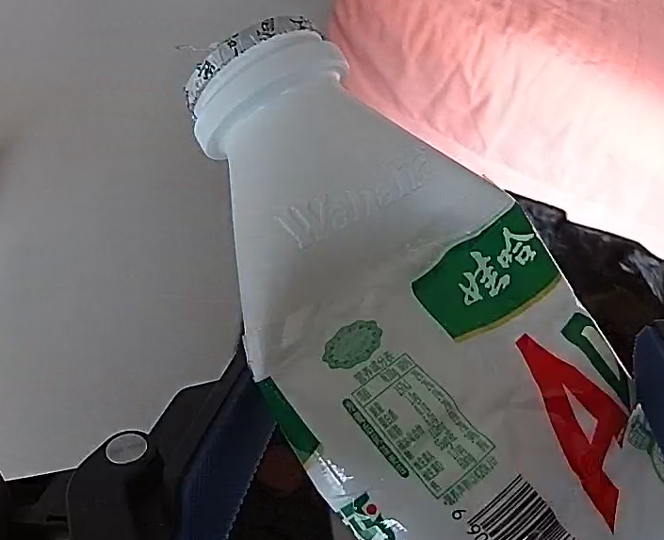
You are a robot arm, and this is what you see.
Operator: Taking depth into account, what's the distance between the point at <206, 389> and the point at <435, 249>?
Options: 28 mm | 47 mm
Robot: 47 mm
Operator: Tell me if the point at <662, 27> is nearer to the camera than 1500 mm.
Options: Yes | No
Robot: Yes
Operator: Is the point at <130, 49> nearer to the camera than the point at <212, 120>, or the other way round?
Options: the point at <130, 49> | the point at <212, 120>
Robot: the point at <212, 120>
